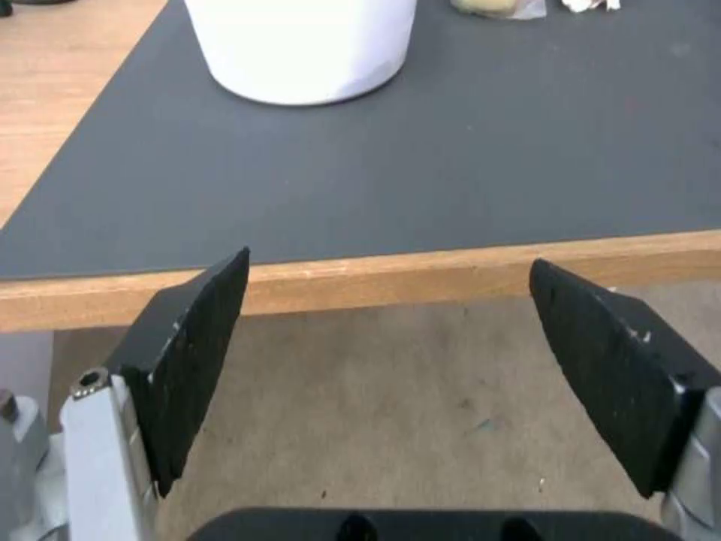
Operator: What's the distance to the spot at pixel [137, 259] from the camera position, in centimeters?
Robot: It's about 20.2 centimeters away.
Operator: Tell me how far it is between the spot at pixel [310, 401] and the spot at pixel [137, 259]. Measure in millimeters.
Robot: They're about 915 millimeters apart.
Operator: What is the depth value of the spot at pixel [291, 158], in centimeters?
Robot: Its depth is about 25.8 centimeters.
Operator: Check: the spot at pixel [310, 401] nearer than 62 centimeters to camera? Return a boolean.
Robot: False
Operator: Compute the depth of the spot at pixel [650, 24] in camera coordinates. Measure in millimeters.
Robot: About 411 millimeters.
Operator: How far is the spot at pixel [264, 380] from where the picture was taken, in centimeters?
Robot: Approximately 110.3 centimeters.
